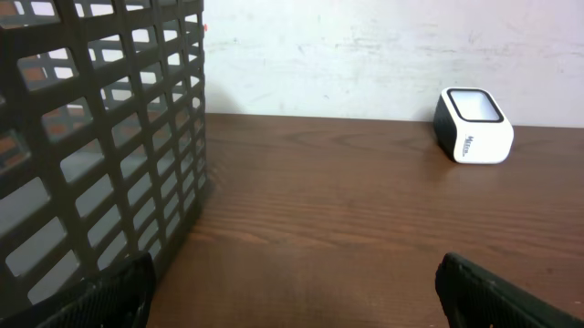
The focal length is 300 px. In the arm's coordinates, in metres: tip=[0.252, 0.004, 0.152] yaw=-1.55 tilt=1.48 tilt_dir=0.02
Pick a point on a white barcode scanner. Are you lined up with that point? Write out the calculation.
White barcode scanner: at (473, 125)
Where the gripper would land if lowered vertically: below the picture
Gap right in the picture ≈ 0.268 m
Gap up in the picture ≈ 0.340 m
Picture right, in the arm's axes = (cos(yaw), sin(yaw)) = (cos(-1.55), sin(-1.55)) = (0.021, -1.000)
Picture up, in the arm's axes = (-sin(yaw), cos(yaw)) = (1.000, 0.021)
Move = gap right * picture right + gap up * picture up = 0.268 * (0.021, -1.000) + 0.340 * (1.000, 0.021) = (0.346, -0.261) m
Target = tip + move = (0.252, 0.004) + (0.346, -0.261) = (0.598, -0.257) m
Distance to move = sqrt(0.346^2 + (-0.261)^2) = 0.433 m
Lined up (within 0.02 m)? 0.433 >= 0.02, so no
